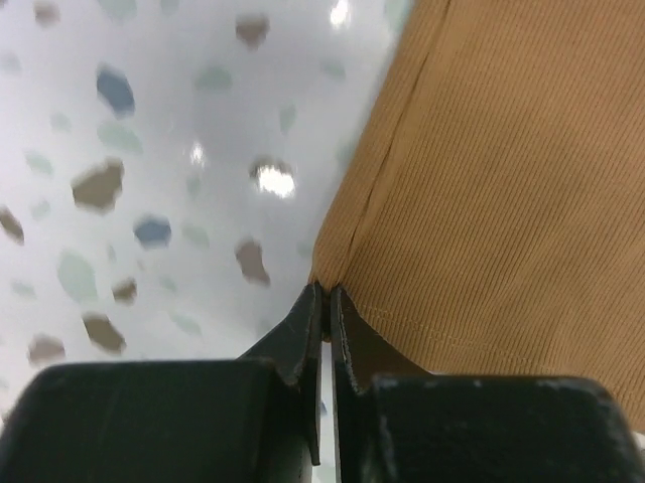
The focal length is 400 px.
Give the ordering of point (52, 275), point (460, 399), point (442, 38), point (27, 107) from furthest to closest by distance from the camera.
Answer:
point (52, 275), point (27, 107), point (442, 38), point (460, 399)

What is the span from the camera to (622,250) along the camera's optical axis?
0.134 meters

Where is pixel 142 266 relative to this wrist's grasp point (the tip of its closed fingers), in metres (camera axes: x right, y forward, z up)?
(-0.074, 0.009, 0.010)

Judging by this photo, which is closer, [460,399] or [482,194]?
[460,399]

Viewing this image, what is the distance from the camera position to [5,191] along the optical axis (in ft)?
0.503

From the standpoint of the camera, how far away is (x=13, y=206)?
15.5 cm

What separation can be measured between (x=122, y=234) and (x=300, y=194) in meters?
0.074

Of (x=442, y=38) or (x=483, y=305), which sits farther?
(x=483, y=305)

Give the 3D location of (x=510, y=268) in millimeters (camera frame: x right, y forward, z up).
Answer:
(63, 139, -7)

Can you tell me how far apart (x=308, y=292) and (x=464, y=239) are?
0.057 m

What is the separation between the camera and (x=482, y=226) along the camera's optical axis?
5.34 inches

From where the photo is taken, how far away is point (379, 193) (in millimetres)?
136

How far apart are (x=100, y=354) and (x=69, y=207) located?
0.069m

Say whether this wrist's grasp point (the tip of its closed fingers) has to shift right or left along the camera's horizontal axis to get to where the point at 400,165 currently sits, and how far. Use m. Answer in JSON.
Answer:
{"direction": "right", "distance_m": 0.025}

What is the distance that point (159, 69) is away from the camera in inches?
5.14

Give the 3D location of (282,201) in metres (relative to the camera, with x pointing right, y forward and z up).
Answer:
(-0.017, 0.142, 0.016)

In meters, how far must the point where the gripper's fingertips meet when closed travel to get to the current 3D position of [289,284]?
0.015

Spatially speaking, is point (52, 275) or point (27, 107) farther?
point (52, 275)

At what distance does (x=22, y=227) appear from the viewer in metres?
0.158

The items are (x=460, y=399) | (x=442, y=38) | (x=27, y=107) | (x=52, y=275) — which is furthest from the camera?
(x=52, y=275)

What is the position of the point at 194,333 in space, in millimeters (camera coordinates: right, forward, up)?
(-58, 167, -36)

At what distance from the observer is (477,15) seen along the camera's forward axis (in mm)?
116

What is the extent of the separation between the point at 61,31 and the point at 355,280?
130 mm

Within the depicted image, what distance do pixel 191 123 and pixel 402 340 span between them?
11.0 cm

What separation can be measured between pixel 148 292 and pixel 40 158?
6.4 centimetres

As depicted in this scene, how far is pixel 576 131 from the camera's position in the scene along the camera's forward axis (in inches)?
4.84

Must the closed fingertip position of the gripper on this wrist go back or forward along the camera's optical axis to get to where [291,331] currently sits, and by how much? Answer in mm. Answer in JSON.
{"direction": "back", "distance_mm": 53}
